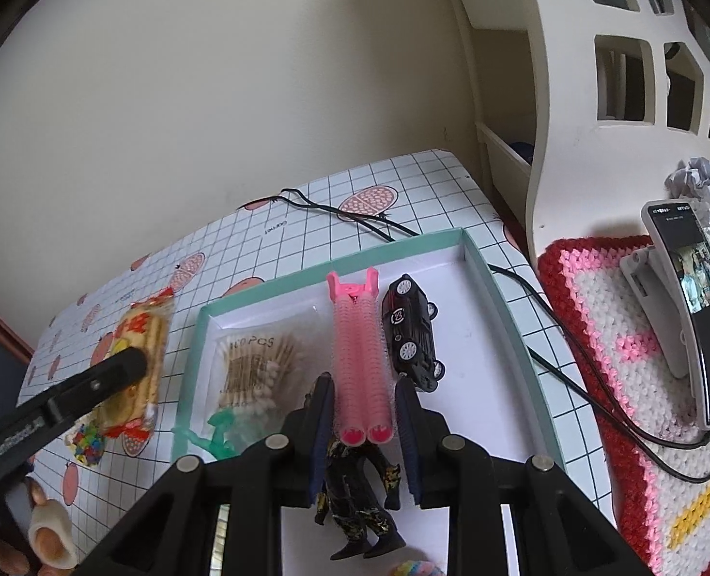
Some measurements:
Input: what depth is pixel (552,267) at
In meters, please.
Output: 0.190 m
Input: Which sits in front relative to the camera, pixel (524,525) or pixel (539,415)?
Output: pixel (524,525)
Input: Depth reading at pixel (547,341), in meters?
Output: 0.158 m
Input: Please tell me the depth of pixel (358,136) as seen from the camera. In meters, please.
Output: 0.412 m
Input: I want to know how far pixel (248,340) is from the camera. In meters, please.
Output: 0.192 m
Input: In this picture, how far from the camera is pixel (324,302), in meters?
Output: 0.229 m
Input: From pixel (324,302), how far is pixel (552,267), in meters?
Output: 0.179 m
